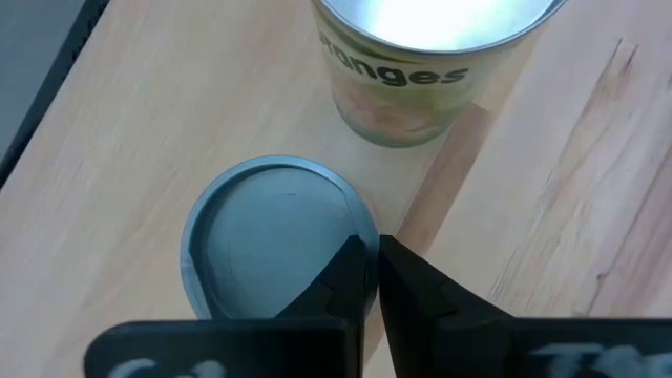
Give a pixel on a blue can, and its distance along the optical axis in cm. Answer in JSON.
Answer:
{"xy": [279, 236], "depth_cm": 11.8}

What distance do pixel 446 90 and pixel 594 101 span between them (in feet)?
0.558

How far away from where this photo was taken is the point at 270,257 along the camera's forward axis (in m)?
0.119

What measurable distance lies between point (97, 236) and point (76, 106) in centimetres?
7.1

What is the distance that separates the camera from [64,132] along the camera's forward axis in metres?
0.179

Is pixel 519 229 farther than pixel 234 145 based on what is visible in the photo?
Yes

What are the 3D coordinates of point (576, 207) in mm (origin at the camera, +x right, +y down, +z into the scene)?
(140, 8, 199)

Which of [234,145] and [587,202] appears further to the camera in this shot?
[587,202]

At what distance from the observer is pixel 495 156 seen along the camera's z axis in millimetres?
205

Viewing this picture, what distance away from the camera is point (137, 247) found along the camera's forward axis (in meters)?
0.171

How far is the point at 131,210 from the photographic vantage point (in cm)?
17.3

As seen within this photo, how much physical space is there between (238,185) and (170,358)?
8.8cm

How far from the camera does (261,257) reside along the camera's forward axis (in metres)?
0.119

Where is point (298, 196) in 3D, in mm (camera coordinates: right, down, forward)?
(-14, 1, 119)

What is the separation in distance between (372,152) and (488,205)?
3.41 inches

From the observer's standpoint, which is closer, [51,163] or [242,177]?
[242,177]

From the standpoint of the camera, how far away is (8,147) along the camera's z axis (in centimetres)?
18.5

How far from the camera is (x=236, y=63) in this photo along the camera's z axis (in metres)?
0.176
